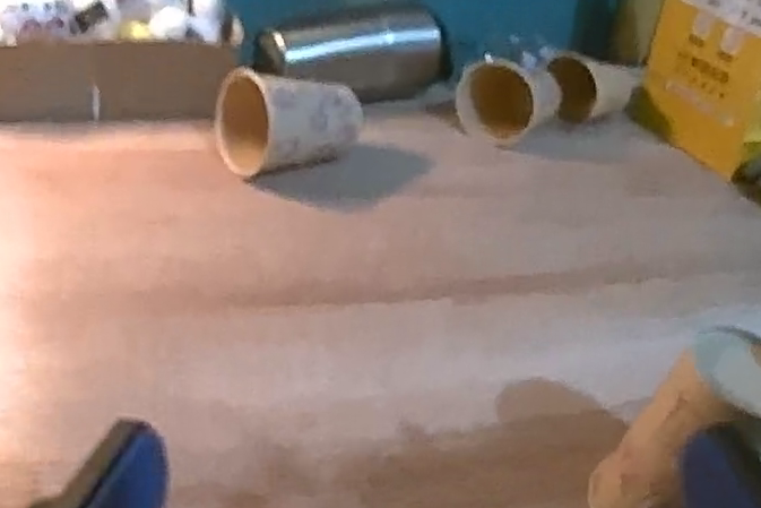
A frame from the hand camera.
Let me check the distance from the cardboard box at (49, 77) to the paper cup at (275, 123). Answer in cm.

about 18.9 centimetres

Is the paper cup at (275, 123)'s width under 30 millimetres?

no

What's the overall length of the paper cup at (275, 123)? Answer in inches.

about 3.9 inches

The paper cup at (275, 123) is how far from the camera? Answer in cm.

about 42.0 centimetres

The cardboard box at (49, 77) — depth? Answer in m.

about 0.444 metres

